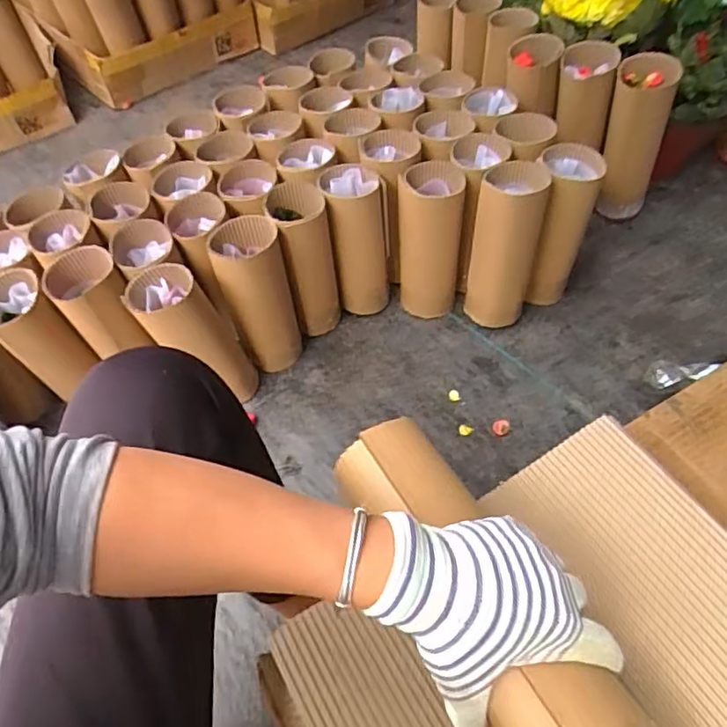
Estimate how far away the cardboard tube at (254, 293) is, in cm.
89.5
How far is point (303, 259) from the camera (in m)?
0.885
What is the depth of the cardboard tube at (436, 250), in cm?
93.9
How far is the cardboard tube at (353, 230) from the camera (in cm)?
94.7
